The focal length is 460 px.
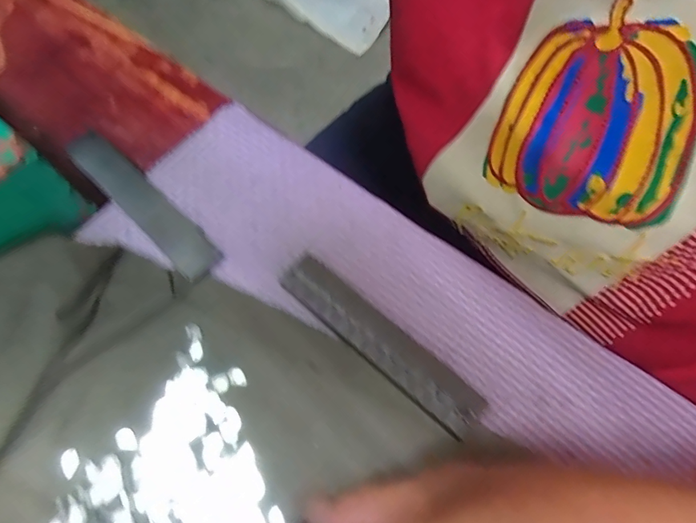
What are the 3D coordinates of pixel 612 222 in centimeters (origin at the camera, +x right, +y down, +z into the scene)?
(11.7, -1.7, 20.3)

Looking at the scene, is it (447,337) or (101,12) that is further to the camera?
(101,12)

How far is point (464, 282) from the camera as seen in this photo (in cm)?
21.0

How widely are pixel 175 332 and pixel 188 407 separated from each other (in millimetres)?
32

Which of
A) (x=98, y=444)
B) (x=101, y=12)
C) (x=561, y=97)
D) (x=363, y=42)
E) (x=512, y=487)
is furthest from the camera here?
(x=363, y=42)

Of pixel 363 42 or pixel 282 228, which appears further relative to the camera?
pixel 363 42

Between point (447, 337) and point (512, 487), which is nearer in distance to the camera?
point (512, 487)

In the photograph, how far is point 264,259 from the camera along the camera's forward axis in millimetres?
209

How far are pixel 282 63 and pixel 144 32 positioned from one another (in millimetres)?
501

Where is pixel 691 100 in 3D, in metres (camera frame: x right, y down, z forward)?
(0.128, -0.060, 0.170)

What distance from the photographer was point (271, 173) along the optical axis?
225 mm

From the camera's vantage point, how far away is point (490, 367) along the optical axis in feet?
0.640

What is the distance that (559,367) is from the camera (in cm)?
19.6

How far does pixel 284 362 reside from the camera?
0.191 metres

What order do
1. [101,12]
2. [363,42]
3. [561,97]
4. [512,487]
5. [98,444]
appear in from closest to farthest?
[512,487], [98,444], [561,97], [101,12], [363,42]

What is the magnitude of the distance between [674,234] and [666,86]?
0.058 metres

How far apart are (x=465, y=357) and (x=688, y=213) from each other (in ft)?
0.338

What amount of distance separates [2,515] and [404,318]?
165mm

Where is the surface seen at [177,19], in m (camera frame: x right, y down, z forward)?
(-0.496, -0.705, 1.332)

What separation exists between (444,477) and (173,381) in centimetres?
11.1

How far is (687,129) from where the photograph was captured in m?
0.173

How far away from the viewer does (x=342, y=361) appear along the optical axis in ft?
0.632

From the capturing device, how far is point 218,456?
174 mm
